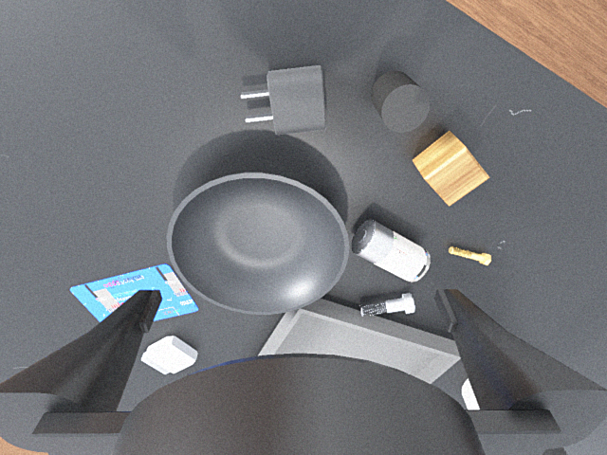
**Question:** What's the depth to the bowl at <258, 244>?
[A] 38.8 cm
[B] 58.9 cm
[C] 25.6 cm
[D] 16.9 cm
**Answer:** C

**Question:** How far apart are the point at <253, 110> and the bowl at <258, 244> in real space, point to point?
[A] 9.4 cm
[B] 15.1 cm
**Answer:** A

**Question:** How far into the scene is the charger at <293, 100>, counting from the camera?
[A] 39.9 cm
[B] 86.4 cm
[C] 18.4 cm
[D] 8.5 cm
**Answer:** C

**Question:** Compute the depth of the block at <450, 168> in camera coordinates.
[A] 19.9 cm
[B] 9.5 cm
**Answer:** A

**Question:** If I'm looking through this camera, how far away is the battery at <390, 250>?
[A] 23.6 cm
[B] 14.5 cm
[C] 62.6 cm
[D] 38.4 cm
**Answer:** A

